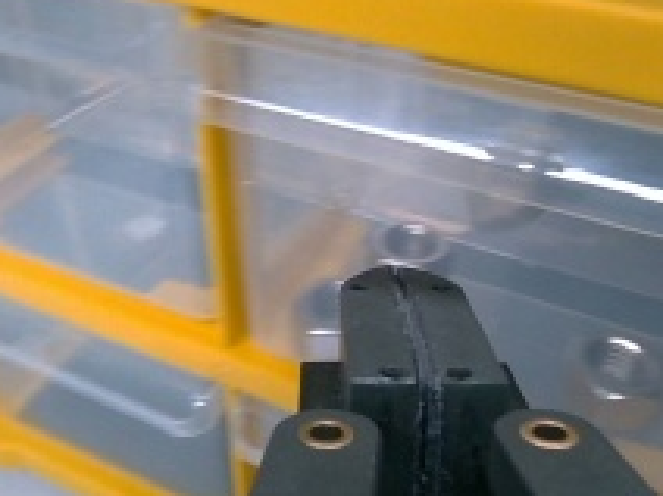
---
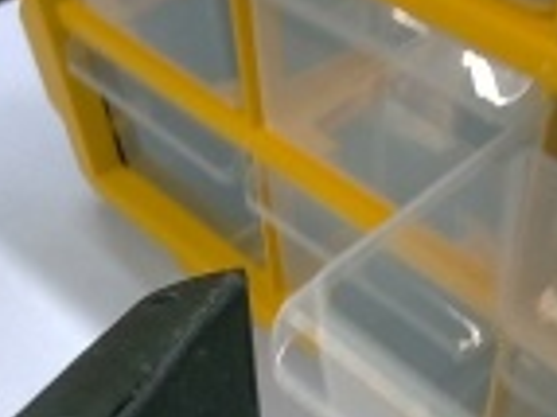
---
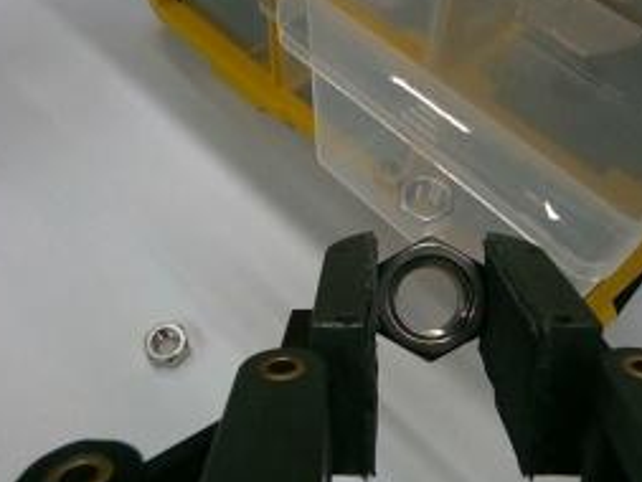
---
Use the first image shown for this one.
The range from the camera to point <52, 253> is nineteen centimetres.
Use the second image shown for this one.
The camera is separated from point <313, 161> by thirty-one centimetres.
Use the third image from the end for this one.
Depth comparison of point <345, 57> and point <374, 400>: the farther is point <345, 57>.
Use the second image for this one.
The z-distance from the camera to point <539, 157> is nineteen centimetres.
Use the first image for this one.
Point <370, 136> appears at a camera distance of twelve centimetres.
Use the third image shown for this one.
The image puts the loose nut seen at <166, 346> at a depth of thirty-one centimetres.
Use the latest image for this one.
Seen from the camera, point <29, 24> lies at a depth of forty-five centimetres.
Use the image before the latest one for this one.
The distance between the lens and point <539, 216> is nineteen centimetres.
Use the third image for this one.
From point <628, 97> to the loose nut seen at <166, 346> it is twenty-five centimetres.
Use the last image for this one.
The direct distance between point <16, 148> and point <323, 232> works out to twenty-one centimetres.
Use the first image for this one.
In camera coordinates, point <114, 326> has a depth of eighteen centimetres.
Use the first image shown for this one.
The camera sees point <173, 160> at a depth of fifteen centimetres.
